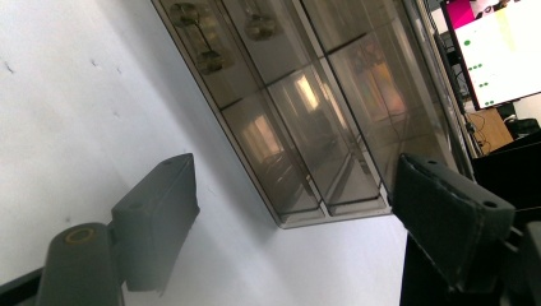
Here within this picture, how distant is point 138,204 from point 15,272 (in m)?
0.048

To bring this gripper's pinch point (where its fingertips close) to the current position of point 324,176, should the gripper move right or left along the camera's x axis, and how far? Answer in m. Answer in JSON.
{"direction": "right", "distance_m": 0.020}

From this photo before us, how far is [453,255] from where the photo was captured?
0.230 ft

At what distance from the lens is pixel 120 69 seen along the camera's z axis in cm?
11.7

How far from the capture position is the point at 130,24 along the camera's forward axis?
4.94 inches

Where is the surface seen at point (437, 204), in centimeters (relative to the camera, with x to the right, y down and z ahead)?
(4.6, 1.4, 7.6)

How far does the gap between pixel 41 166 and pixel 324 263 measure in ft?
0.594

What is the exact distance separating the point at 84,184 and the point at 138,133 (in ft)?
0.097

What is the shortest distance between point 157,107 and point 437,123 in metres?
0.113

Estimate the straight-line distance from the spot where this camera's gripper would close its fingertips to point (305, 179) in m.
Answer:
0.038

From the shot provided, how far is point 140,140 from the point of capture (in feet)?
0.382

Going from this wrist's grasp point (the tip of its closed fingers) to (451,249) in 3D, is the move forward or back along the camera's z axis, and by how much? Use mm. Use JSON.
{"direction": "back", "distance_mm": 42}

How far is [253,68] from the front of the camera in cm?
13.5

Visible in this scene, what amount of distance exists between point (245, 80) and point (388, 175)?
0.083 m

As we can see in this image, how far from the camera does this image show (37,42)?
9.6cm

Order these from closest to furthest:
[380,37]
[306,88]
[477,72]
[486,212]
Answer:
[486,212] → [380,37] → [306,88] → [477,72]

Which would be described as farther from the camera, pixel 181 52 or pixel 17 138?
pixel 181 52

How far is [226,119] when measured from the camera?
0.508 feet

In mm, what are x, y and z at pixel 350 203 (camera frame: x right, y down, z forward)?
(41, 25, 141)

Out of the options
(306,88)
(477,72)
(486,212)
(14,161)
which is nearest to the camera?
(486,212)

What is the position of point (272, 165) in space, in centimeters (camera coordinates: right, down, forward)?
(0.2, 0.6, 15.5)

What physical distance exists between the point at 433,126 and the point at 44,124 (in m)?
0.131

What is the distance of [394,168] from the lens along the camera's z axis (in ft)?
0.416

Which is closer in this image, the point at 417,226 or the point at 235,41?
the point at 417,226

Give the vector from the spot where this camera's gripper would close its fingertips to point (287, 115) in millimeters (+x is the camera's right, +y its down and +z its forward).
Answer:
(0, -27, 26)

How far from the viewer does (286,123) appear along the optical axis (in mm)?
140

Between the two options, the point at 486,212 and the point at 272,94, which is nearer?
the point at 486,212
